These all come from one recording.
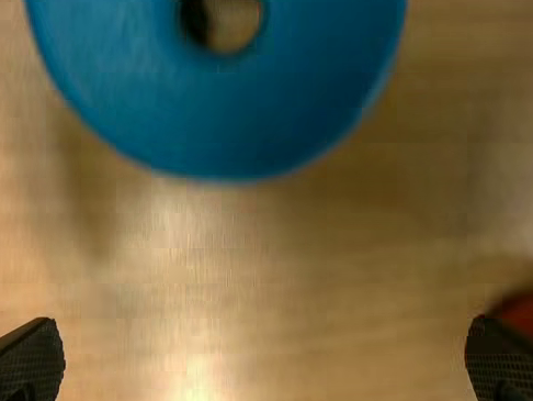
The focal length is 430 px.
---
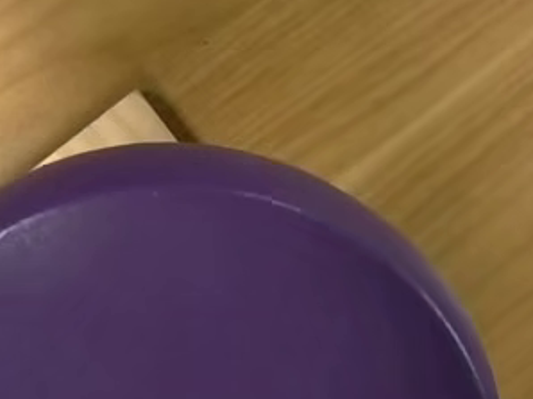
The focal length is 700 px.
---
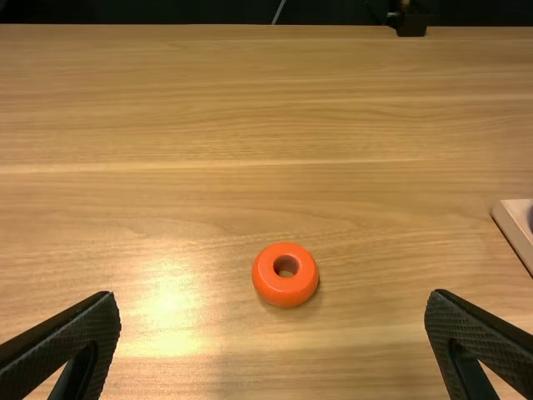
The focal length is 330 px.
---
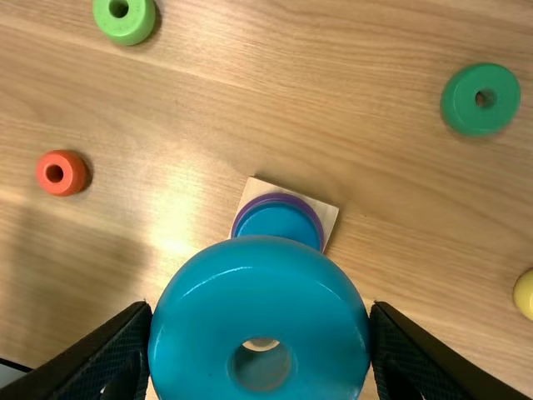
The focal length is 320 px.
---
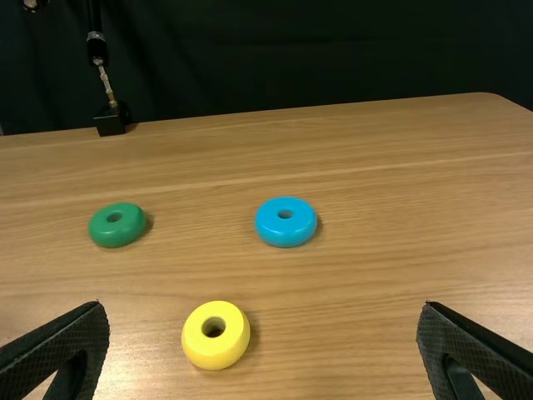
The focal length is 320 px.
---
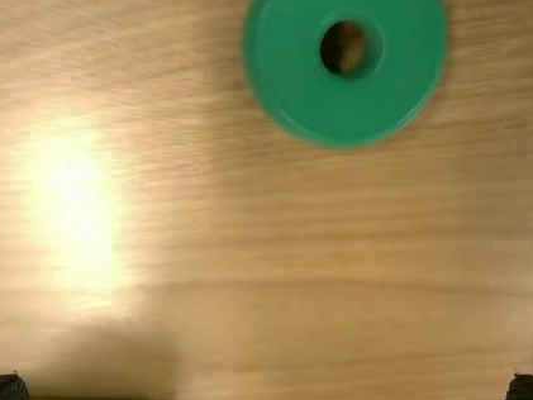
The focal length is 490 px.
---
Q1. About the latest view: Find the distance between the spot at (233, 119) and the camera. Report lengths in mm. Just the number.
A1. 160

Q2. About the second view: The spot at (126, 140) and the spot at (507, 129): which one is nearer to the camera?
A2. spot at (126, 140)

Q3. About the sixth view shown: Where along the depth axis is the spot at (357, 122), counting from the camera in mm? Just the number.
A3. 142

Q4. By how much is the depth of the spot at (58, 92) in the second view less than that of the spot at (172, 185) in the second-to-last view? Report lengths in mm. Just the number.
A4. 158

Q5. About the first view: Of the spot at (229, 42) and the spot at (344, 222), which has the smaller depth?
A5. spot at (229, 42)

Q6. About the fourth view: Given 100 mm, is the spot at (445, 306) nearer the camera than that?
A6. nope

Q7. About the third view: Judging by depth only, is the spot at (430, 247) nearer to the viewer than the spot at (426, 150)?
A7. yep

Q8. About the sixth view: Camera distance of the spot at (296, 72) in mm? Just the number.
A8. 137

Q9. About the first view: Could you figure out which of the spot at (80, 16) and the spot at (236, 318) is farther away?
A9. spot at (236, 318)

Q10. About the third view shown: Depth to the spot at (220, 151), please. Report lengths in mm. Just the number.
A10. 315

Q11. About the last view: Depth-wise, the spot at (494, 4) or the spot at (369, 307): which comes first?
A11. spot at (494, 4)

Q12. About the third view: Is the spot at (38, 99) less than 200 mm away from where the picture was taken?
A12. nope

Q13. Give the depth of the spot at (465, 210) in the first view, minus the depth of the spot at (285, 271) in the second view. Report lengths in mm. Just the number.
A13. 44

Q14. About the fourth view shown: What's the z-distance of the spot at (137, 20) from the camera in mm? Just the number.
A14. 272

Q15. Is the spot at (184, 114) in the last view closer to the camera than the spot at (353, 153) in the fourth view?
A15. yep

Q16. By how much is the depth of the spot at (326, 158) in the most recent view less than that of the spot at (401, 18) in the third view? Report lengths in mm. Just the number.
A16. 352

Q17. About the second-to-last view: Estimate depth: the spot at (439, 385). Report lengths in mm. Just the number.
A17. 82

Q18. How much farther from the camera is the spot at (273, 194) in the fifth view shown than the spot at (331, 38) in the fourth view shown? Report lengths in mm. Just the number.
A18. 110

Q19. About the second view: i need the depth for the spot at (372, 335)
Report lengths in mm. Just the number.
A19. 71

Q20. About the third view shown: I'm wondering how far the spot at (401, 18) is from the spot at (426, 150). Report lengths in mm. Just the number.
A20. 312

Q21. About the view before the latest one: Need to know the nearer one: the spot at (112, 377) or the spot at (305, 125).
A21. spot at (112, 377)

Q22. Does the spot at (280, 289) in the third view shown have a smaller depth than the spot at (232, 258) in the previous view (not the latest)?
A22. yep

